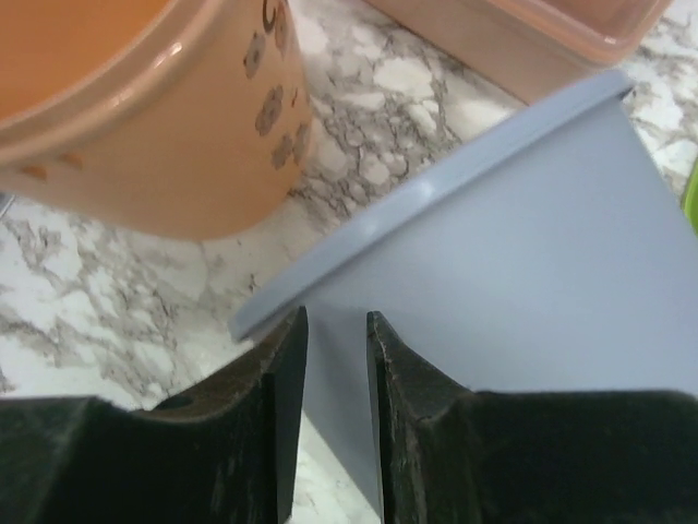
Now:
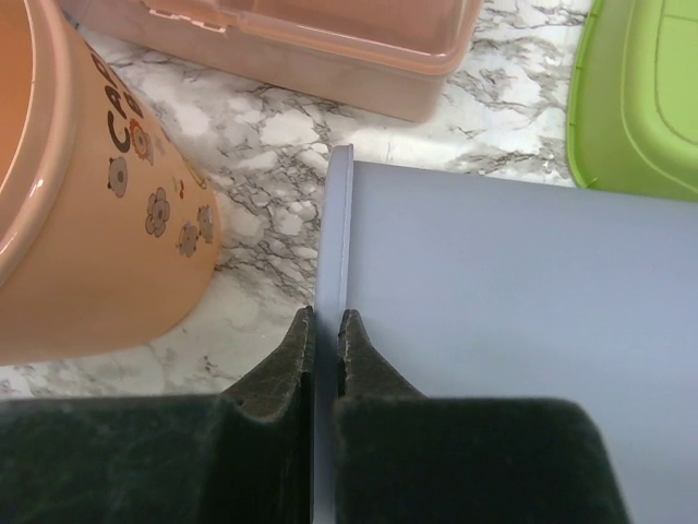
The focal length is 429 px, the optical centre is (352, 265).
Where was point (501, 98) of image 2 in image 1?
[636, 114]
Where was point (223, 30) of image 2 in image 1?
out of view
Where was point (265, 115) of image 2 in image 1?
[385, 54]
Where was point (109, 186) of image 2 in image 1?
[245, 61]
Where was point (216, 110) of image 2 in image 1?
[337, 34]
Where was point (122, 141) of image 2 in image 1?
[269, 20]
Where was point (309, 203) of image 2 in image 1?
[402, 158]
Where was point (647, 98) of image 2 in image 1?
out of view
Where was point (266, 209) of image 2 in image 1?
[357, 149]
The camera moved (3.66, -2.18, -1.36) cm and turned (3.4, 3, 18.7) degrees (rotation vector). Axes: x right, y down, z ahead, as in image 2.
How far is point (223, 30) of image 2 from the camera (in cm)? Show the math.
Match in image 1: out of view, so can't triangulate
Estimated depth ≈ 32.8 cm
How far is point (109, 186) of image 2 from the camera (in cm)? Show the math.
Match in image 1: (245, 61)
Lens distortion: small
Corrected for the turn = (245, 61) rotated by (-3.4, -3, -18.7) degrees = (168, 136)
Shift in x = 168 - 109 = 59 px
Pixels from centre = 168 - 352 = -184 px
Depth = (focal length · move right - pixels from centre · move ahead) / shift = (429 · 3.66 - (-184) · (-1.36)) / 59 = (1570.14 - 250.24) / 59 = 1319.9 / 59 = 22.4 cm
